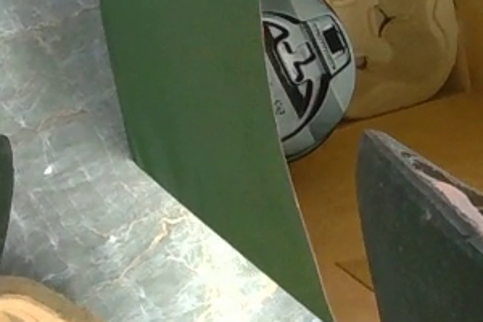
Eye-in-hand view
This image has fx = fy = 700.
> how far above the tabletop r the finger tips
282 millimeters
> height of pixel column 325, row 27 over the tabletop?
138 millimeters
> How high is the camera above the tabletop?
426 millimeters
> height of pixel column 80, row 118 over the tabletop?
0 millimeters
